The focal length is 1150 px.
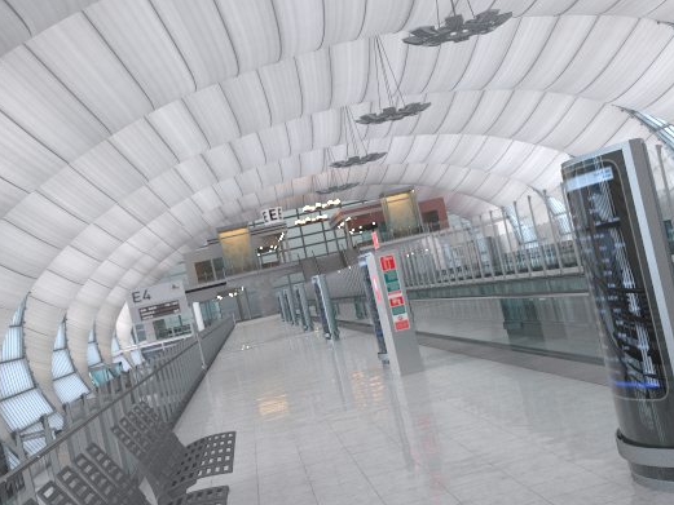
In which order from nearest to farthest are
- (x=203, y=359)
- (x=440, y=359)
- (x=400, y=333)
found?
1. (x=400, y=333)
2. (x=440, y=359)
3. (x=203, y=359)

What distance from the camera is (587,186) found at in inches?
242

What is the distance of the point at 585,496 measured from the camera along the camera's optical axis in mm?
6397

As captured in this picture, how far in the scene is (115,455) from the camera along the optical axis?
10.9 metres

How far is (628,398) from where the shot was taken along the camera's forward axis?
20.4 feet

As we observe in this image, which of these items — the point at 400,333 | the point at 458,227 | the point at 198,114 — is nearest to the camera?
the point at 400,333

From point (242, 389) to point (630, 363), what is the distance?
15762 millimetres

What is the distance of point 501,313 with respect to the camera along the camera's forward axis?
14.9 metres

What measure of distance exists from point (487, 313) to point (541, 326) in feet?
9.39

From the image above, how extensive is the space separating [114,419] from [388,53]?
173 feet

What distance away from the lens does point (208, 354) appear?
37.0 metres

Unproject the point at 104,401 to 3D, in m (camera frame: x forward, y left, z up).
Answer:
(11.22, 2.23, -1.43)

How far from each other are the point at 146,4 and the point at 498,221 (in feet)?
81.1

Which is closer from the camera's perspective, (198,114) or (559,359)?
(559,359)

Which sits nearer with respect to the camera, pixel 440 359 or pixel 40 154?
pixel 440 359

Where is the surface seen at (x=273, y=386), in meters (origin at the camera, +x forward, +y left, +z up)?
(20.24, 1.10, -2.36)

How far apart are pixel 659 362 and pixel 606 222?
0.79 m

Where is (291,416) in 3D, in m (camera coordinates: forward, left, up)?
(14.52, 0.56, -2.07)

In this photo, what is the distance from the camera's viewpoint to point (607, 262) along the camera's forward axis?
6.12 meters

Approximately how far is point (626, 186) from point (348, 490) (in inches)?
141

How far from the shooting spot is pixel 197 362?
95.9ft

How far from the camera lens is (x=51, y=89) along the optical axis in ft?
141

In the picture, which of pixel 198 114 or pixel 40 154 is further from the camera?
pixel 198 114
